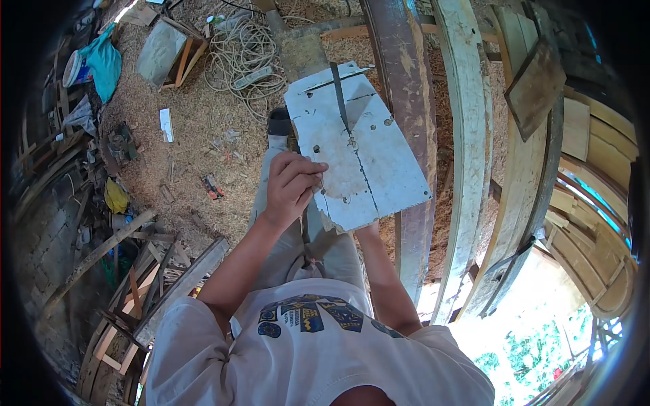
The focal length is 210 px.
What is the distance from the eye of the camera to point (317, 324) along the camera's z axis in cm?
24.1

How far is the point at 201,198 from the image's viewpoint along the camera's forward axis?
125.5 cm

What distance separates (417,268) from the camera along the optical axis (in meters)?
0.743

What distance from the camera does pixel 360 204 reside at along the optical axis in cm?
32.3

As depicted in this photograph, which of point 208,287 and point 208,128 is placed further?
point 208,128

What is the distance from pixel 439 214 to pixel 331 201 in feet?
3.190

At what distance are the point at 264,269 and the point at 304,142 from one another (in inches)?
12.22

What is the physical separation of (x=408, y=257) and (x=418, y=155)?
0.383 m

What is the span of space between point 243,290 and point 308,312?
6.28 inches

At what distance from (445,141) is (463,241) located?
49.1 cm

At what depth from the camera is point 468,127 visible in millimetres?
452

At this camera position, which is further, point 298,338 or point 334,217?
point 334,217

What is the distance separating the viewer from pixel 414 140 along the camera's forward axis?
461mm

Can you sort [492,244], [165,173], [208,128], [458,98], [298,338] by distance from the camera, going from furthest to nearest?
[165,173] → [208,128] → [492,244] → [458,98] → [298,338]

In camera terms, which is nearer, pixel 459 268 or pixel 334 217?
pixel 334 217

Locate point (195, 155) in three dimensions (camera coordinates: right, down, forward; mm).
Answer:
(-829, -335, 1074)

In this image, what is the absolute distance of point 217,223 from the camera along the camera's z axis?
1374 mm

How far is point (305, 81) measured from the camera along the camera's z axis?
396 millimetres

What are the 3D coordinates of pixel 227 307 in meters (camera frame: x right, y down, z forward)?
(-0.195, 0.190, 0.337)

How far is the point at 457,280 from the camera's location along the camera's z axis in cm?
82.8

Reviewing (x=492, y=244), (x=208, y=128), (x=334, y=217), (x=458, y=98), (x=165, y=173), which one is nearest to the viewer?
(x=334, y=217)

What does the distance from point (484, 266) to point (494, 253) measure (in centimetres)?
9.6

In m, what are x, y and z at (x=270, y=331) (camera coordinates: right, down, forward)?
(-0.076, 0.161, 0.232)
